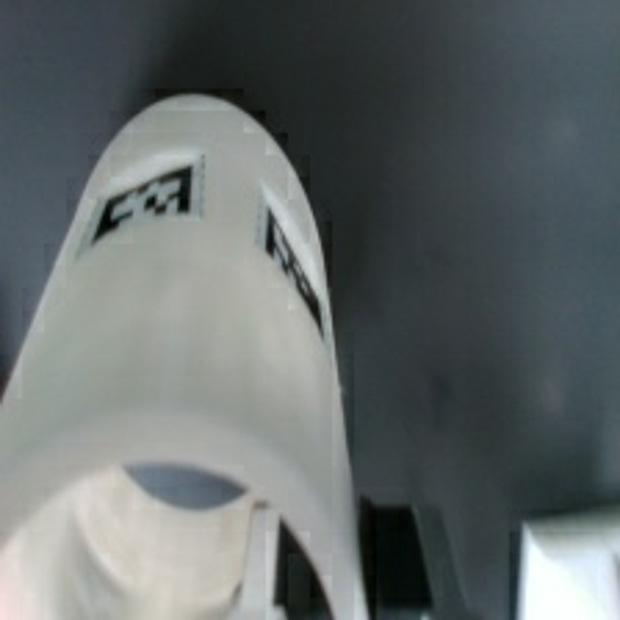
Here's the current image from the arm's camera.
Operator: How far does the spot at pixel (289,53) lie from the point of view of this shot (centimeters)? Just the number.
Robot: 15.2
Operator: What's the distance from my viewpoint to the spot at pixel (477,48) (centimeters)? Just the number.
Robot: 15.5
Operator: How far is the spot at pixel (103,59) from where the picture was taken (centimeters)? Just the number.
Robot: 14.9
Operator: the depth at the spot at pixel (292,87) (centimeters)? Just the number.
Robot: 15.4
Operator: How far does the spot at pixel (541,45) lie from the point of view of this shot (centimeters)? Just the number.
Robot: 15.6
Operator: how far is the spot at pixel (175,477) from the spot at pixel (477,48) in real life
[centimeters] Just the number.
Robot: 13.8
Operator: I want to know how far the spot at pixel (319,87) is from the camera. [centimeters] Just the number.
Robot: 15.5
